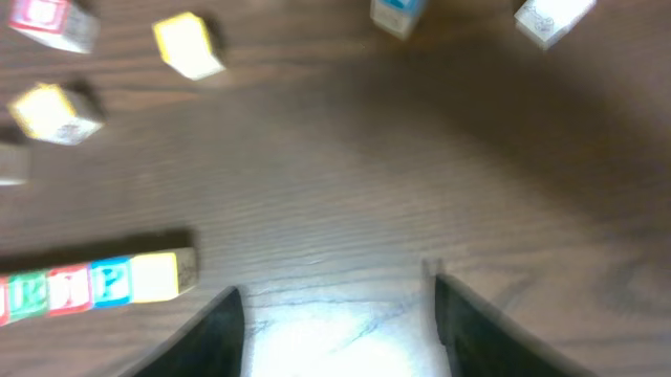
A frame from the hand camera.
Comparing the yellow-faced cube @ x=164, y=271 with the red-faced cube @ x=70, y=292, the fingertips are nearer to the yellow-faced cube.
